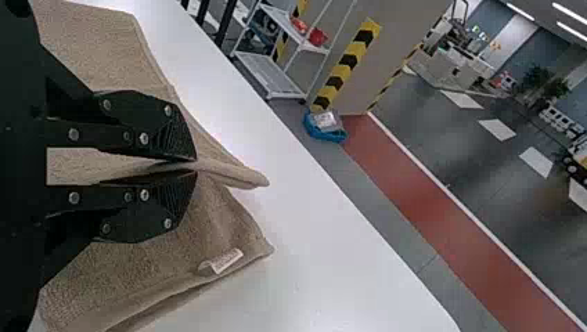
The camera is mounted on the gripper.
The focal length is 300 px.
From the small white label @ (226, 262) to pixel (572, 139) it is 1227 cm.
The small white label @ (226, 262) lies at roughly 25 cm from the camera.
Pixel (522, 201) lies at roughly 352 cm from the camera.
